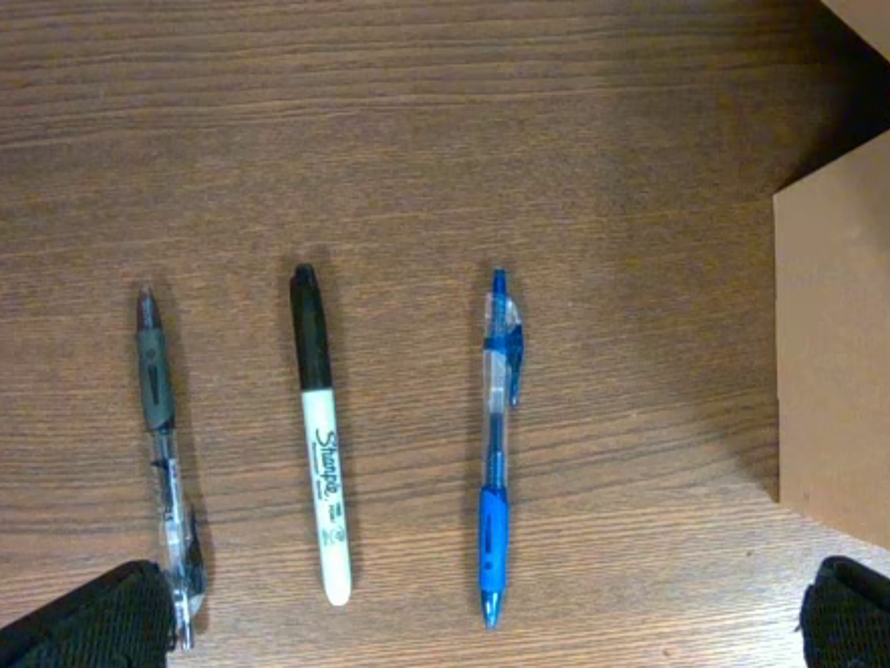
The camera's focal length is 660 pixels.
**Pushing the blue pen seen at (x=504, y=330) in a straight line until it touches the grey pen seen at (x=178, y=526): which way does the blue pen seen at (x=504, y=330) travel in the camera's view, right or left?**
left

**If the wrist camera rolled 180 degrees about its lens axis, on which side of the blue pen seen at (x=504, y=330) would the white marker seen at (x=307, y=302) appear, left or right?**
right

**Which way does the grey pen seen at (x=178, y=526) travel if it's shoved outward, away from the photo's middle, left or right?**
left

**If the photo is rotated 90 degrees clockwise, which ends up farther left: the grey pen seen at (x=178, y=526) or the white marker seen at (x=307, y=302)?**
the grey pen

